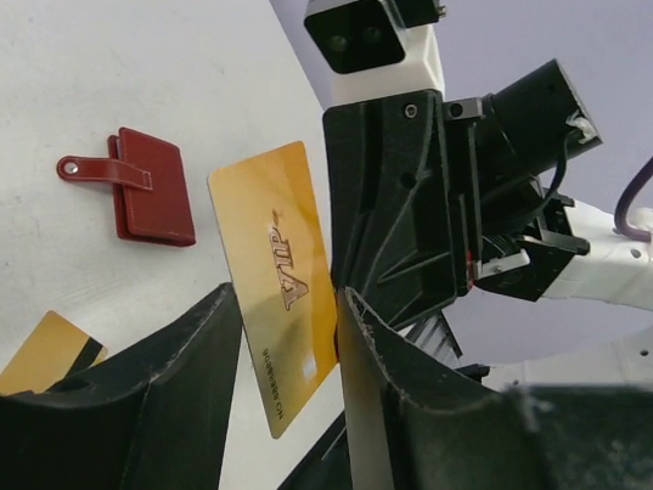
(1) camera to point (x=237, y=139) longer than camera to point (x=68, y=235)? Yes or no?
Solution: yes
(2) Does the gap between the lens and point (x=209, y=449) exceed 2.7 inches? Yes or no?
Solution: yes
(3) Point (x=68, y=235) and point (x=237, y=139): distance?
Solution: 11.0 inches
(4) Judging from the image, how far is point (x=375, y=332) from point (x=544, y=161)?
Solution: 8.6 inches
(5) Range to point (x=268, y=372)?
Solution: 5.8 inches
